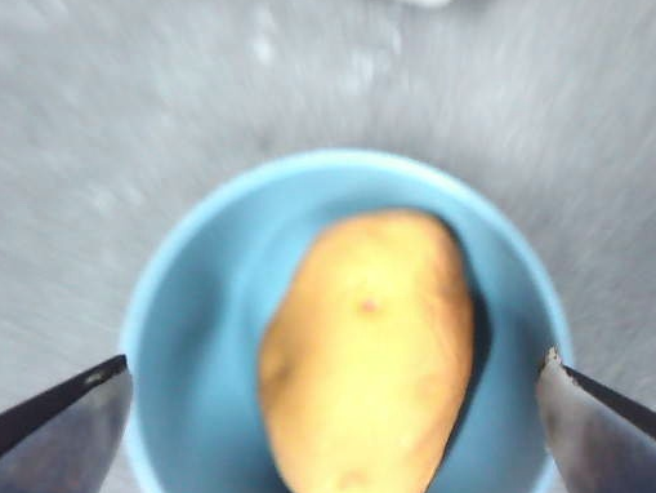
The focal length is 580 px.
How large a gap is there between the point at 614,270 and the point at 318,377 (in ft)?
0.398

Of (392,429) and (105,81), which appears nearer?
(392,429)

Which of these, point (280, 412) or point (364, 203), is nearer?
point (280, 412)

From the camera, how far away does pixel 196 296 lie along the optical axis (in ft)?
0.618

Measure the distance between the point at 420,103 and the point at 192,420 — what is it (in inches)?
5.69

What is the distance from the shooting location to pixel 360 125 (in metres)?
0.232

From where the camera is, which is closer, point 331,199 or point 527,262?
point 527,262

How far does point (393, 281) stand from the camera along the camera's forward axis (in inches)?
6.29

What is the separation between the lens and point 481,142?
0.737 ft

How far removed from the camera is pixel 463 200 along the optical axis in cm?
16.8

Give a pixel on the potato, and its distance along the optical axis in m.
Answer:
[366,359], 0.154 m

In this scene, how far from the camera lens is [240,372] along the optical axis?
20.6cm

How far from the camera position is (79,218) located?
9.27 inches

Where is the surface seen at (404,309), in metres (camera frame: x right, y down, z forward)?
(0.021, 0.017, 0.157)

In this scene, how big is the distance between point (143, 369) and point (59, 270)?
0.283 ft

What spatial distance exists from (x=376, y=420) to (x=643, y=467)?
0.234 feet

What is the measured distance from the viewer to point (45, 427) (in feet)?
0.315

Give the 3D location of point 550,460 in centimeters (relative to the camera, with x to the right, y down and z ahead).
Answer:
(5.8, 5.6, 15.0)
